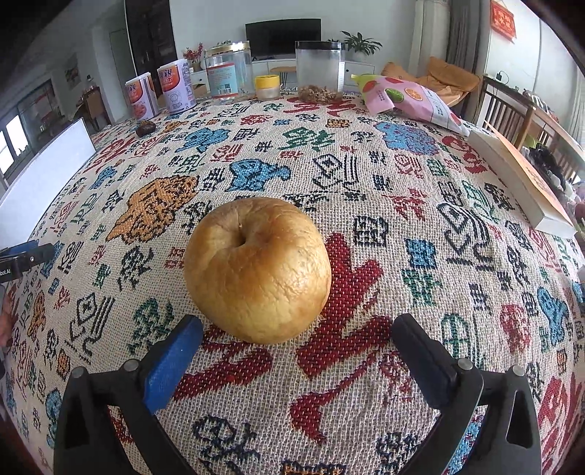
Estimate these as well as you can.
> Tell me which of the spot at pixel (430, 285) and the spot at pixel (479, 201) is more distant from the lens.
The spot at pixel (479, 201).
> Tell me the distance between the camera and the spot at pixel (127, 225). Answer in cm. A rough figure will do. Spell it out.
Sixteen centimetres.
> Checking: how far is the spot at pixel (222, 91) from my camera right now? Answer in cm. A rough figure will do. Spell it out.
Thirty-three centimetres.
